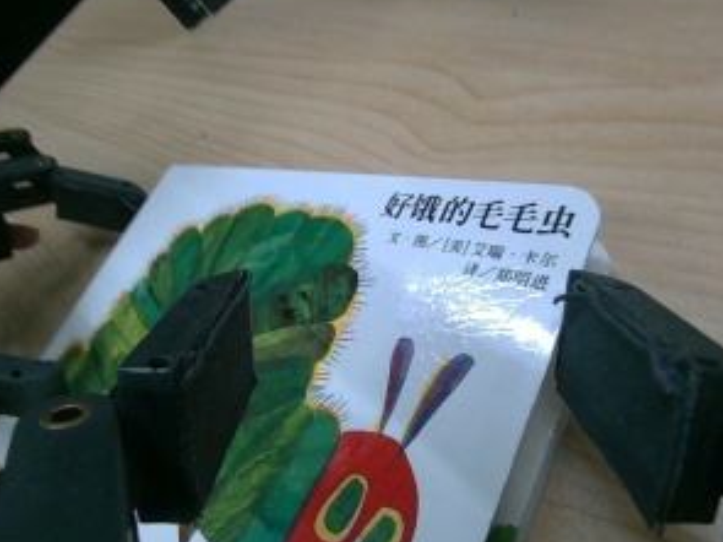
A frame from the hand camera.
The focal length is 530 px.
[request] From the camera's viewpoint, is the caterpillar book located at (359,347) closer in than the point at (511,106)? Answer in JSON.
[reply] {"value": true}
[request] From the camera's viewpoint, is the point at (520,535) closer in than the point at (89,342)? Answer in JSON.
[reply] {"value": true}
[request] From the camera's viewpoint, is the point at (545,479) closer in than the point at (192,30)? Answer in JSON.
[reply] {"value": true}
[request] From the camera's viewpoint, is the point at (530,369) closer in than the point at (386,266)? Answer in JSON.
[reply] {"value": true}
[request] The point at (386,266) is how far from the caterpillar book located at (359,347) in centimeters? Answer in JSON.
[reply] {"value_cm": 2}
